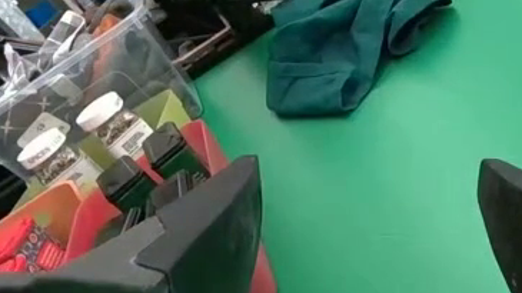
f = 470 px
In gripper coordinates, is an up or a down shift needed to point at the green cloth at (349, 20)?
Down.
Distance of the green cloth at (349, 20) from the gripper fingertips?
41 centimetres.
